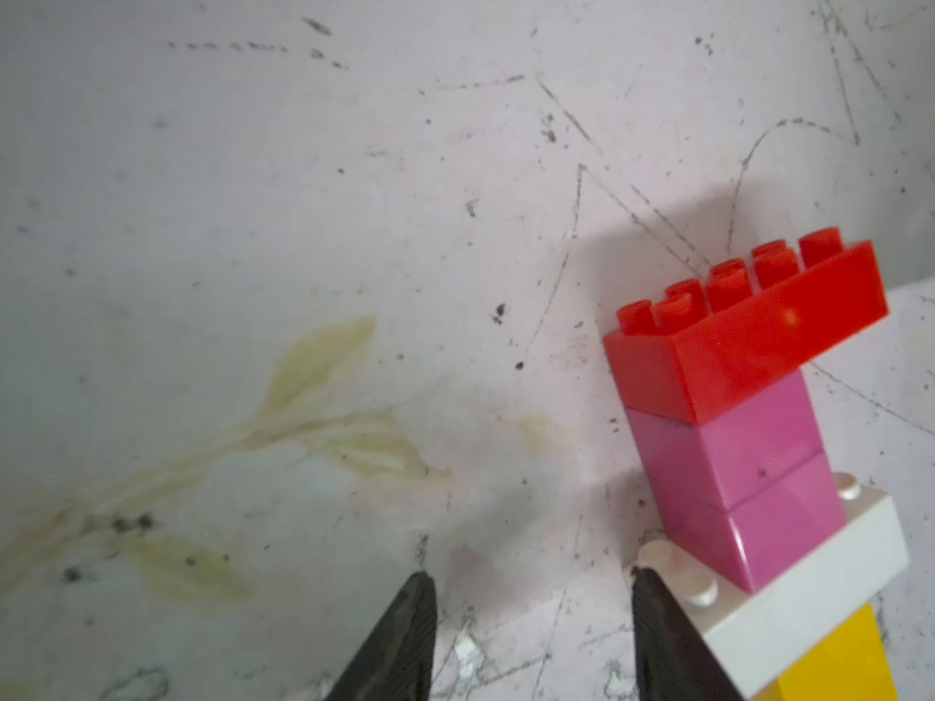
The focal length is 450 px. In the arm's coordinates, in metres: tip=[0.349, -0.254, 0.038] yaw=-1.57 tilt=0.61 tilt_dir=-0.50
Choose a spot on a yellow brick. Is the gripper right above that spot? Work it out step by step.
Yellow brick: pixel (840, 690)
Where the gripper would land: (509, 559)
Error right in the image ~ 0.075 m
Error up in the image ~ -0.027 m
Image right, in the arm's axes = (cos(yaw), sin(yaw)) = (cos(-1.57), sin(-1.57)) = (0.001, -1.000)
Image up, in the arm's axes = (-sin(yaw), cos(yaw)) = (1.000, 0.001)
Move = error right * image right + error up * image up = 0.075 * (0.001, -1.000) + (-0.027) * (1.000, 0.001) = (-0.027, -0.075) m
New position = tip + move = (0.349, -0.254) + (-0.027, -0.075) = (0.322, -0.329) m
Distance to move = sqrt((-0.027)**2 + (-0.075)**2) = 0.080 m
Lined up (within 0.02 m)? 0.080 >= 0.02, so no
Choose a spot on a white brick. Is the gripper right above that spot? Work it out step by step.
White brick: pixel (811, 579)
Where the gripper would land: (509, 559)
Error right in the image ~ 0.065 m
Error up in the image ~ -0.001 m
Image right, in the arm's axes = (cos(yaw), sin(yaw)) = (cos(-1.57), sin(-1.57)) = (0.001, -1.000)
Image up, in the arm's axes = (-sin(yaw), cos(yaw)) = (1.000, 0.001)
Move = error right * image right + error up * image up = 0.065 * (0.001, -1.000) + (-0.001) * (1.000, 0.001) = (-0.001, -0.065) m
New position = tip + move = (0.349, -0.254) + (-0.001, -0.065) = (0.348, -0.319) m
Distance to move = sqrt((-0.001)**2 + (-0.065)**2) = 0.065 m
Lined up (within 0.02 m)? 0.065 >= 0.02, so no
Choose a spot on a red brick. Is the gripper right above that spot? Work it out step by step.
Red brick: pixel (750, 340)
Where the gripper would land: (509, 559)
Error right in the image ~ 0.047 m
Error up in the image ~ 0.052 m
Image right, in the arm's axes = (cos(yaw), sin(yaw)) = (cos(-1.57), sin(-1.57)) = (0.001, -1.000)
Image up, in the arm's axes = (-sin(yaw), cos(yaw)) = (1.000, 0.001)
Move = error right * image right + error up * image up = 0.047 * (0.001, -1.000) + 0.052 * (1.000, 0.001) = (0.052, -0.047) m
New position = tip + move = (0.349, -0.254) + (0.052, -0.047) = (0.401, -0.301) m
Distance to move = sqrt(0.052**2 + (-0.047)**2) = 0.070 m
Lined up (within 0.02 m)? 0.070 >= 0.02, so no
